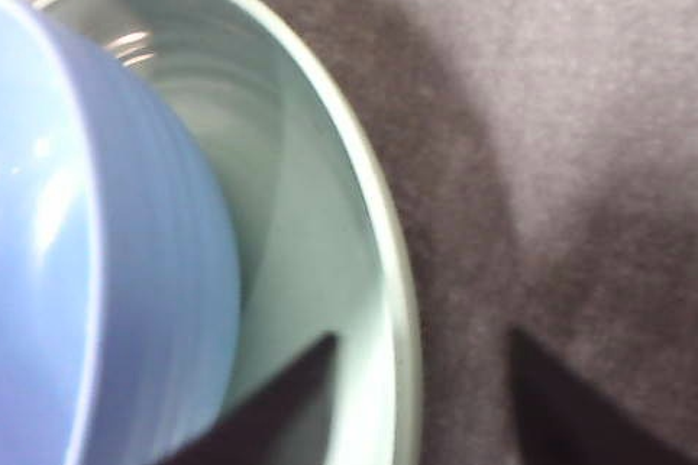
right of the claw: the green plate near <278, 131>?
Nope
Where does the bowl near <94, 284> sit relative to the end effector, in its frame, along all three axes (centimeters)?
5.1 centimeters to the left / 2.3 centimeters up / 1.5 centimeters back
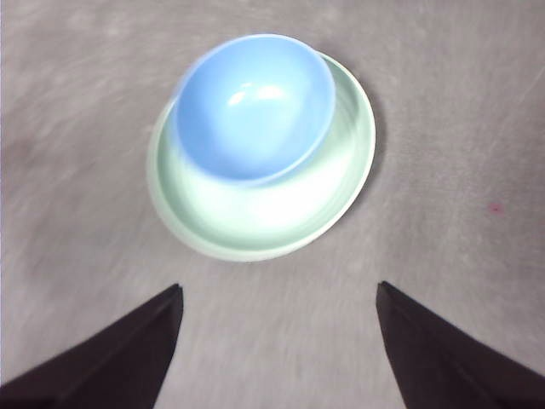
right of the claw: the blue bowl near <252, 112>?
Nope
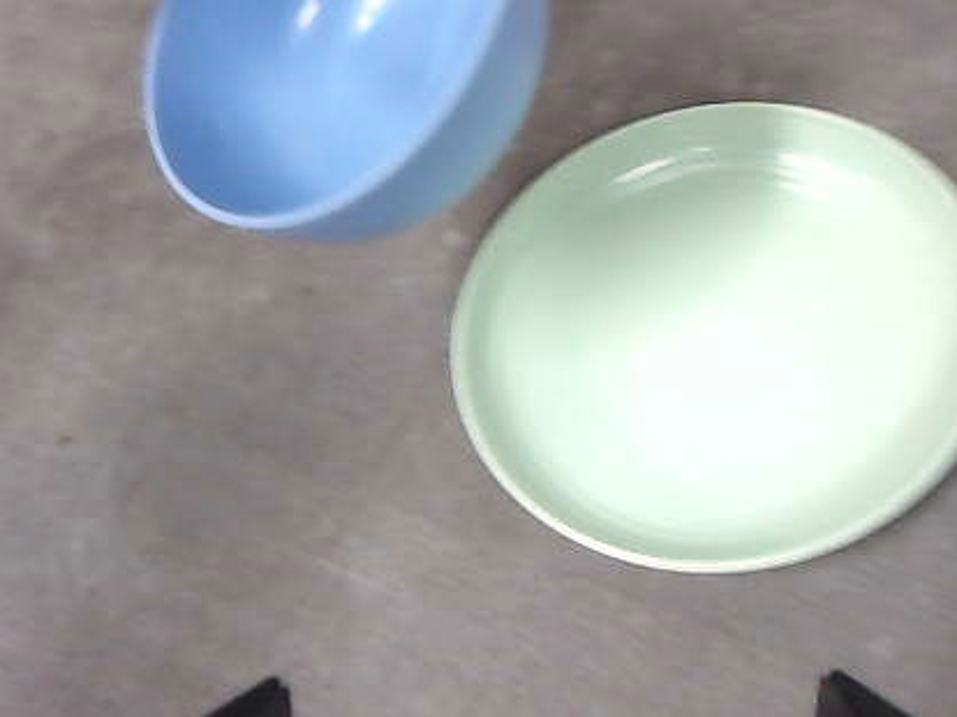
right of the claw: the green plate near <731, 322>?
Yep
